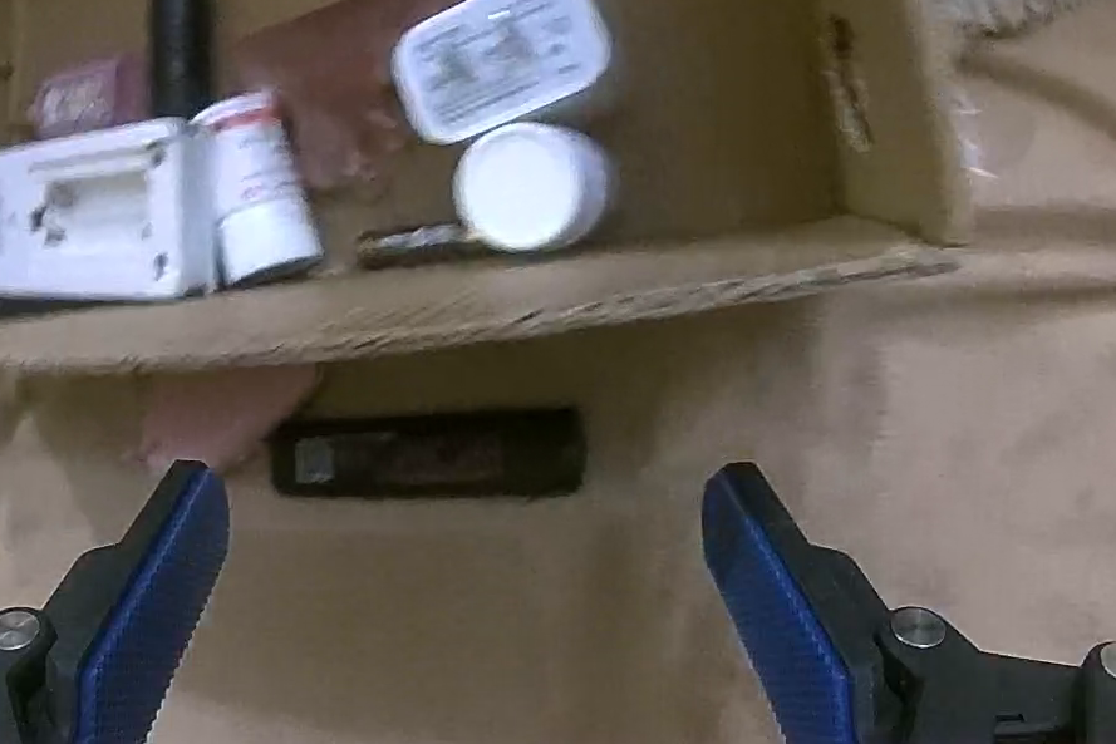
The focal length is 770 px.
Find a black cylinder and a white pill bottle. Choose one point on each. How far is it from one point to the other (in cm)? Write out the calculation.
Black cylinder: at (181, 38), depth: about 21.1 cm
White pill bottle: at (260, 186), depth: about 19.2 cm
Difference across the image: about 5.7 cm
Depth difference = 21.1 - 19.2 = 1.9 cm
Distance = sqrt(difference across the image^2 + depth difference^2) = sqrt(5.7^2 + 1.9^2) = 6.0 cm
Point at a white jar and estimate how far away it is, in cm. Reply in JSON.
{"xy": [531, 186], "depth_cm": 14.5}
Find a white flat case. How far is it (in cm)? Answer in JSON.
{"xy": [506, 50], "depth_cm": 14.8}
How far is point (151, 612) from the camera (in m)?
0.082
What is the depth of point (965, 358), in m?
0.140
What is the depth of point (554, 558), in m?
0.163
